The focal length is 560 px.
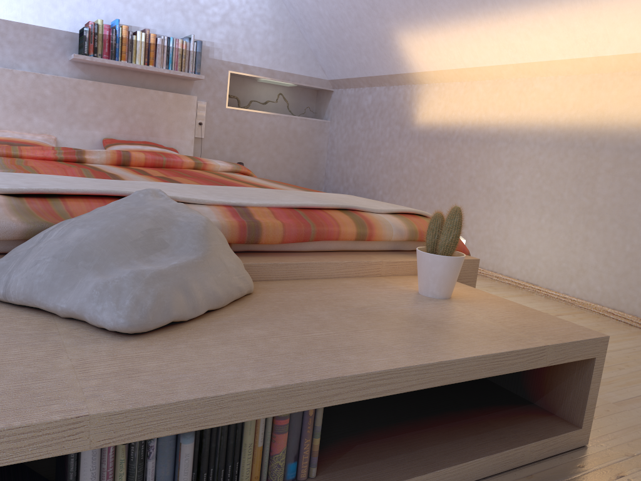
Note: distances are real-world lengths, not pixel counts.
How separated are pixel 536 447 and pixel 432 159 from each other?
285cm

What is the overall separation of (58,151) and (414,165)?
240 cm

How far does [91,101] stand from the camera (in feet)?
13.0

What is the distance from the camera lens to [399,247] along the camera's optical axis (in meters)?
2.02

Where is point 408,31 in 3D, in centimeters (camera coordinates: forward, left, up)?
(377, -60, 142)

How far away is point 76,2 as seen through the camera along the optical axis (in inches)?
152

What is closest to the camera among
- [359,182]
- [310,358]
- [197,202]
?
[310,358]

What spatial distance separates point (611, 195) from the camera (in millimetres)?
2853

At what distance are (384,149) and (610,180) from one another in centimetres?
191

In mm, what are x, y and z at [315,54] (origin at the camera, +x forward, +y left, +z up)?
(4863, 41, 1631)

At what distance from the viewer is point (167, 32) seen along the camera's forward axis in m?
4.22

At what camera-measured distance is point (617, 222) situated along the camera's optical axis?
111 inches

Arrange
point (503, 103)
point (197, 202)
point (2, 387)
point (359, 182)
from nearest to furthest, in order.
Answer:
point (2, 387), point (197, 202), point (503, 103), point (359, 182)

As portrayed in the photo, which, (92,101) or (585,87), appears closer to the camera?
(585,87)

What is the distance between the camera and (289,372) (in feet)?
3.20

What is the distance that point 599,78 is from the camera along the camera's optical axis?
291 centimetres

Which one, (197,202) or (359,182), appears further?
(359,182)

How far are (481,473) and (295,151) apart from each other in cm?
401

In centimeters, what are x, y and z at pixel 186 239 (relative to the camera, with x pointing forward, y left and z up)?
(132, 32, 0)

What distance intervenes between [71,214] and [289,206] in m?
0.69

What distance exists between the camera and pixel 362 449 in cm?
122

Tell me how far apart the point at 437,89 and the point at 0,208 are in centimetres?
321

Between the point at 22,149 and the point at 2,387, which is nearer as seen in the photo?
the point at 2,387
